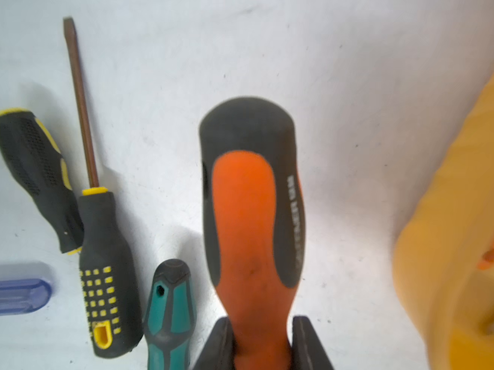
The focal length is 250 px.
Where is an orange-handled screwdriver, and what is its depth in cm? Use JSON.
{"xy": [254, 219], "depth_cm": 6.3}
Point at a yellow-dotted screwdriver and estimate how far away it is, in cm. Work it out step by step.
Location: (109, 282)
Edge pixels: (63, 20), (121, 354)
Size in pixels = sqrt((121 - 63)^2 + (354 - 20)^2) = 339 px
Actual size: about 18.8 cm
Depth = focal length * actual size / size in pixels = 250 * 18.8 / 339 = 13.9 cm
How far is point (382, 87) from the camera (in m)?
0.143
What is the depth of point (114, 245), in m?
0.148
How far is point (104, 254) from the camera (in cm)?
14.4
